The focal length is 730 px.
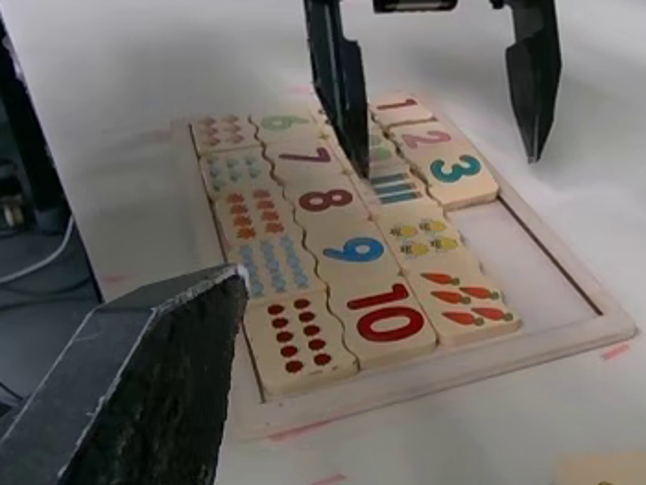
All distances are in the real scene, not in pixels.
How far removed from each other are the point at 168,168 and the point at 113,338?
259 millimetres

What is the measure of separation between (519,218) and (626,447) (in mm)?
111

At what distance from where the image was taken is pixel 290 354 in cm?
22.1

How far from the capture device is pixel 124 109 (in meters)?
0.376

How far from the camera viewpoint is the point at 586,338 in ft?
0.730

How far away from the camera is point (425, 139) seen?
13.00 inches

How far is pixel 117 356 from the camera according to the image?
7.2 centimetres

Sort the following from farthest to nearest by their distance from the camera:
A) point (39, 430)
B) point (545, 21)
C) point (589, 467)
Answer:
1. point (545, 21)
2. point (589, 467)
3. point (39, 430)

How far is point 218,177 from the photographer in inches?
12.23

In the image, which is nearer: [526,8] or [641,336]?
[641,336]

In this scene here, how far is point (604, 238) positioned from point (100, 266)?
0.616ft

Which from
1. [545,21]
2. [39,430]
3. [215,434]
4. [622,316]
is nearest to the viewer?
[39,430]

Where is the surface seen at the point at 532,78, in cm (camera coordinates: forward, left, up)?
(29.1, -8.7, 6.9)

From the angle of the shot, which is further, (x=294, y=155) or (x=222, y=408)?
(x=294, y=155)

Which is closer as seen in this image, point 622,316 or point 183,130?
point 622,316

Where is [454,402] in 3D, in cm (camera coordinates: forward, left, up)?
(20.6, -3.8, -4.7)

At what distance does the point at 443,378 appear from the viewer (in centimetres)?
21.3

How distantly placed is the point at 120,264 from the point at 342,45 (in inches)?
4.61

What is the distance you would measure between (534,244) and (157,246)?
0.141 metres

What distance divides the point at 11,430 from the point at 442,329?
0.564 feet

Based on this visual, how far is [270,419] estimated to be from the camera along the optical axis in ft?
0.671

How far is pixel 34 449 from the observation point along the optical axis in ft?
0.207

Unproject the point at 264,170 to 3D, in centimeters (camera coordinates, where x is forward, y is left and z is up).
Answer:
(31.1, 2.4, 3.0)
